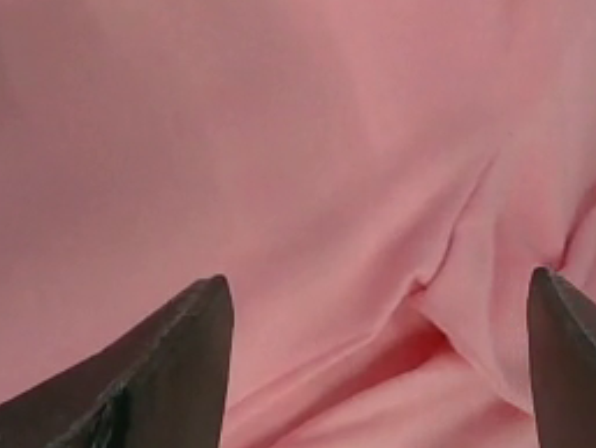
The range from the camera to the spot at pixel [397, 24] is 21.6 centimetres.
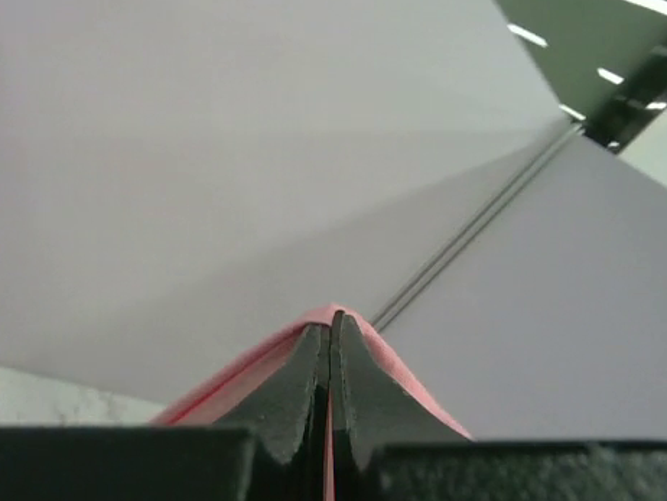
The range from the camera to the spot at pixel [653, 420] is 92.3 centimetres.
